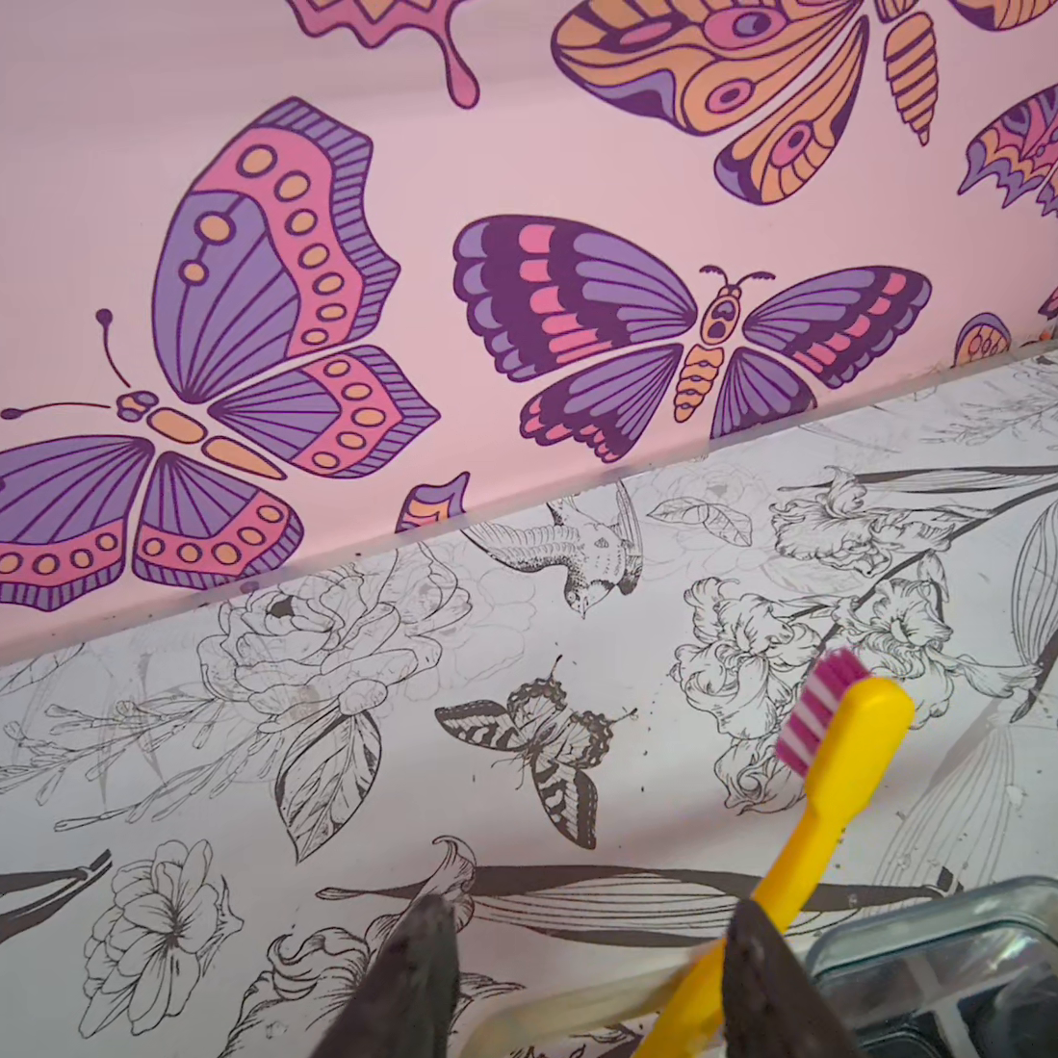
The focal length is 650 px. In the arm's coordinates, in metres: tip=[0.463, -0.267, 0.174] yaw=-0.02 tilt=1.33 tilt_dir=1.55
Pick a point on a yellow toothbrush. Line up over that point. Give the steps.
Yellow toothbrush: at (819, 800)
Spot straight below the gripper: below the picture
Offset right in the picture ~ 0.037 m
Offset up in the picture ~ 0.018 m
Picture right, in the arm's axes = (cos(yaw), sin(yaw)) = (cos(-0.02), sin(-0.02)) = (1.000, -0.020)
Picture up, in the arm's axes = (-sin(yaw), cos(yaw)) = (0.020, 1.000)
Move = offset right * picture right + offset up * picture up = 0.037 * (1.000, -0.020) + 0.018 * (0.020, 1.000) = (0.037, 0.017) m
Goal = tip + move = (0.463, -0.267) + (0.037, 0.017) = (0.500, -0.250) m
Length of the move = sqrt(0.037**2 + 0.017**2) = 0.041 m
Lined up to begin with (within 0.02 m)? 0.041 >= 0.02, so no
